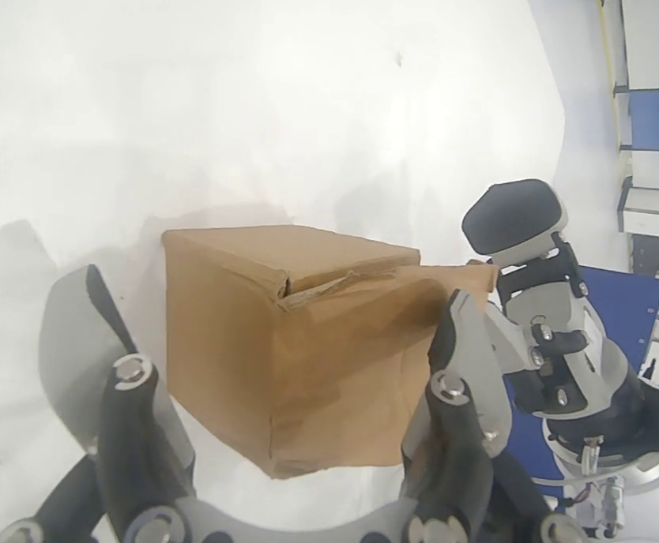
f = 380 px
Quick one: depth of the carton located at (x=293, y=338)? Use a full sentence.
The carton located at (x=293, y=338) has a depth from the camera of 112 mm.

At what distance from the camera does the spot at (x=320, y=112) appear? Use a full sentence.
The depth of the spot at (x=320, y=112) is 221 mm.

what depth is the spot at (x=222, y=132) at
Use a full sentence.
The spot at (x=222, y=132) has a depth from the camera of 176 mm.

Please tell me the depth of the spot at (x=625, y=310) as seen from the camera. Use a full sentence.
Relative to the camera, the spot at (x=625, y=310) sits at a depth of 615 mm.

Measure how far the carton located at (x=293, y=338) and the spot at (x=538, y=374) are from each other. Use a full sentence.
distance from the carton located at (x=293, y=338) to the spot at (x=538, y=374) is roughly 141 mm

